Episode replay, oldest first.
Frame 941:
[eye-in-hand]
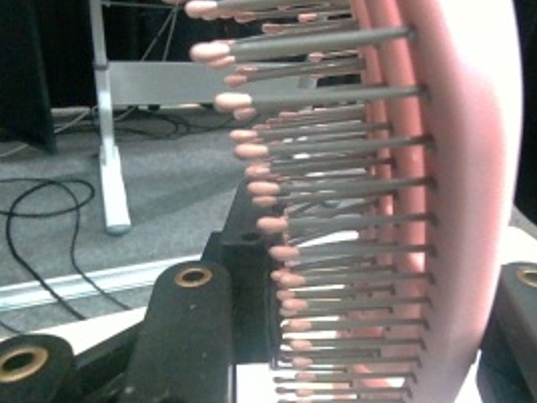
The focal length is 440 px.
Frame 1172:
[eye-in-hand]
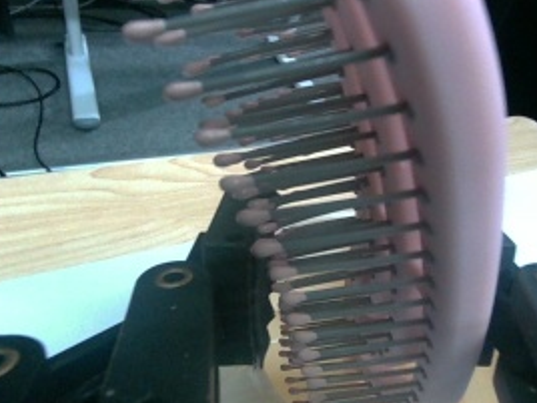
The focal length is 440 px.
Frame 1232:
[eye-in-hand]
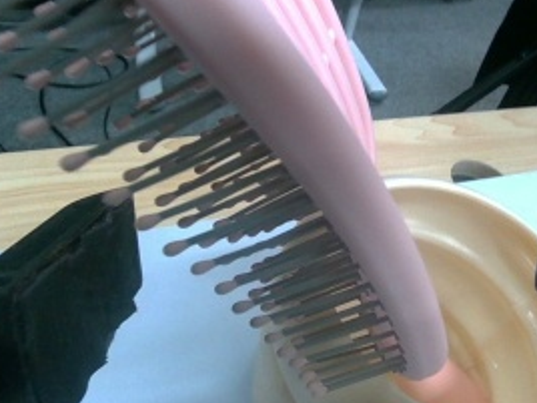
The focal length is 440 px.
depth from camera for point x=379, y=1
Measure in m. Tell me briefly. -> 2.01 m.
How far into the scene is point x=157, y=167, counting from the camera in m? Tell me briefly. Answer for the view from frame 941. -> Roughly 1.68 m.
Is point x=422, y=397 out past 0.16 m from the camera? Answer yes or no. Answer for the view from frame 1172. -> No.
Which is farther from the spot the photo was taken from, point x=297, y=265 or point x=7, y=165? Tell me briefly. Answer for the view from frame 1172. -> I think point x=7, y=165.
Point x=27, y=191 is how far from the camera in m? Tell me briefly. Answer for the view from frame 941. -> Its depth is about 1.47 m.
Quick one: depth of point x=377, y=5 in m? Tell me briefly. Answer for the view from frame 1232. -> Maybe 1.97 m.
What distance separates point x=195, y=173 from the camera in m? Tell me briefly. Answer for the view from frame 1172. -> 0.33 m from the camera.
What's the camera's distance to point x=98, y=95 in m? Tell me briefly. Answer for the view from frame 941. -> Estimated at 1.44 m.
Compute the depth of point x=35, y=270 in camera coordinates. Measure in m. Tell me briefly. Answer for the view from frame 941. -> Depth: 1.21 m.
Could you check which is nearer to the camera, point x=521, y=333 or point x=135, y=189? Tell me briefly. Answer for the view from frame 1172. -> It's point x=521, y=333.
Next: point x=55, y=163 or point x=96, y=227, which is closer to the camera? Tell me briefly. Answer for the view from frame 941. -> Looks like point x=96, y=227.
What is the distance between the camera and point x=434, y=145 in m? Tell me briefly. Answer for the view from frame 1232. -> Close to 0.36 m.
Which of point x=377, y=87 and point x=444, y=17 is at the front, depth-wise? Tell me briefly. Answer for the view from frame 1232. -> Point x=377, y=87 is closer.
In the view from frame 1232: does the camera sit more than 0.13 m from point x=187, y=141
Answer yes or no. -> Yes.
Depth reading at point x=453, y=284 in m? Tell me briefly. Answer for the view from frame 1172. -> About 0.06 m from the camera.
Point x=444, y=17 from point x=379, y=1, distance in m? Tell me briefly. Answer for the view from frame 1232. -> Around 0.31 m, point to point.
